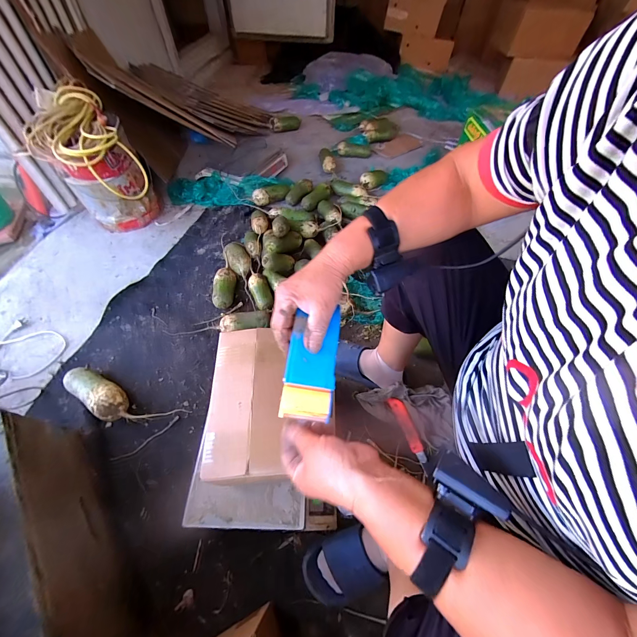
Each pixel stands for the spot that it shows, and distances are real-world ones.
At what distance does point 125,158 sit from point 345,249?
1010 mm

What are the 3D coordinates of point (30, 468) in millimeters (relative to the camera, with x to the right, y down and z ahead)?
(-518, 269, 497)

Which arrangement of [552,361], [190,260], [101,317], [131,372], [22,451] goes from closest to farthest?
[552,361]
[22,451]
[131,372]
[101,317]
[190,260]

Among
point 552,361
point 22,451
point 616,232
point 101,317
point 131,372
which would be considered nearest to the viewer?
point 616,232

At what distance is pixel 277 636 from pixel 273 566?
0.310 ft

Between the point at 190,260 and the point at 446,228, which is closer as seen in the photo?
the point at 446,228

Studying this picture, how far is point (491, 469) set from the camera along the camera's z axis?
0.317 m

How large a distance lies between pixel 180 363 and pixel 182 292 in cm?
26.8

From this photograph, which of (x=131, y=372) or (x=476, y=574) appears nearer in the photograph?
(x=476, y=574)

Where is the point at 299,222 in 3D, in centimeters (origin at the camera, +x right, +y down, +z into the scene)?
(-7.1, -36.0, 104.1)

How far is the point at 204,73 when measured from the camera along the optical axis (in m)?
1.578

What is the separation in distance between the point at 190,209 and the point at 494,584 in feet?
4.411

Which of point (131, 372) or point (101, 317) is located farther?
point (101, 317)

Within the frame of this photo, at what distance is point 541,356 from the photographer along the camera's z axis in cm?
24.5

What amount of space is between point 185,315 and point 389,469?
2.647 ft

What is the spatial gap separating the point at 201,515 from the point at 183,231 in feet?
3.247

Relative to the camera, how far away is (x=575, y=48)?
152.8 cm

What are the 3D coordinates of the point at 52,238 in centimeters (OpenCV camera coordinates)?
(-103.3, -30.8, 107.2)

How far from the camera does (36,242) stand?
1065 millimetres

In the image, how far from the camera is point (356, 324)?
2.935 feet

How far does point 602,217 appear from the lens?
0.208m

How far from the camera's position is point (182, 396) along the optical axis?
0.756 meters

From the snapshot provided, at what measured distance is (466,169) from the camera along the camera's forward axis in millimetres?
319
